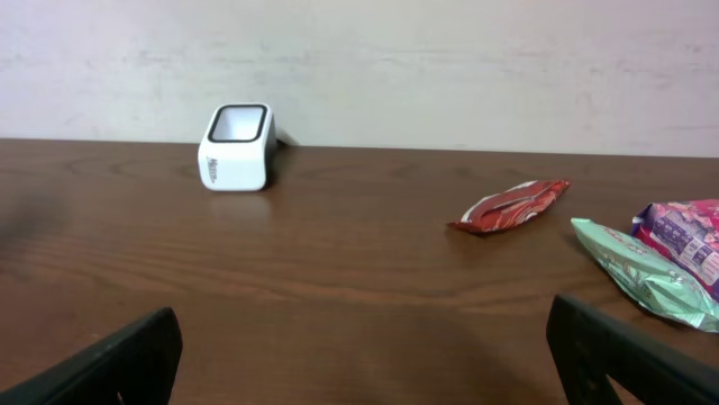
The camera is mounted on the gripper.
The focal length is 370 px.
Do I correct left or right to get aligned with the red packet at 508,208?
Pretty sure it's right.
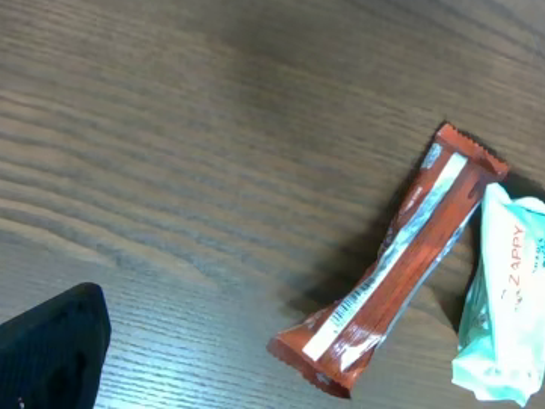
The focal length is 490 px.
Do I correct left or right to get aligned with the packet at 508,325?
Pretty sure it's right.
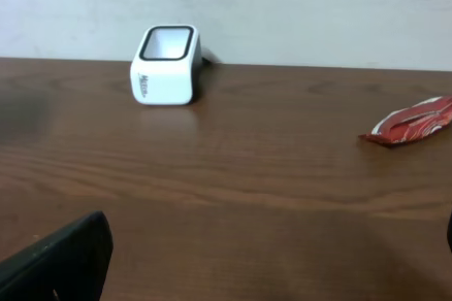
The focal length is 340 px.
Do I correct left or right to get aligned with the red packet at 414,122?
Pretty sure it's right.
